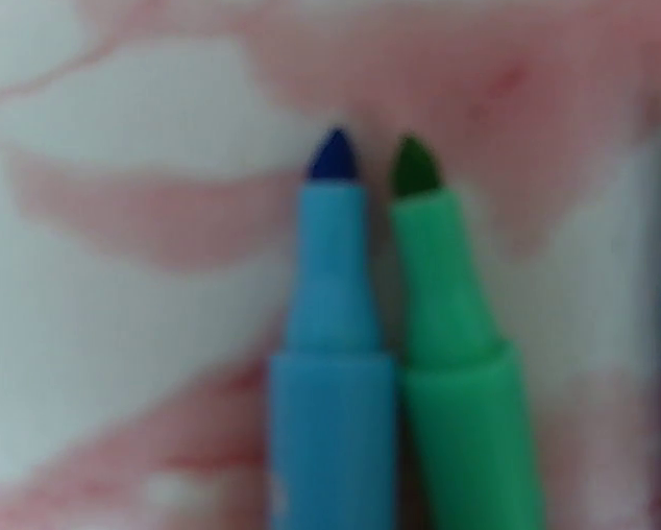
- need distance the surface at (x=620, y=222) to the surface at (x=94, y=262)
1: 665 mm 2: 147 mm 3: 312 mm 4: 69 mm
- 4
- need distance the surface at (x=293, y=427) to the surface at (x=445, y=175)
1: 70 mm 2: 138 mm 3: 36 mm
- 3
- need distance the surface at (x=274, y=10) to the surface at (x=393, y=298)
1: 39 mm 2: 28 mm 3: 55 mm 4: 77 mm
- 1
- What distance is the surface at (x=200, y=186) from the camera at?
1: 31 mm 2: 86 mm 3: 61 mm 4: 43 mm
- 2
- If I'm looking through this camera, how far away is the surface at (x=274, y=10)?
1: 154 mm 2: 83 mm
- 2
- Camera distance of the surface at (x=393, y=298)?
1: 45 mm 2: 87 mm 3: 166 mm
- 2
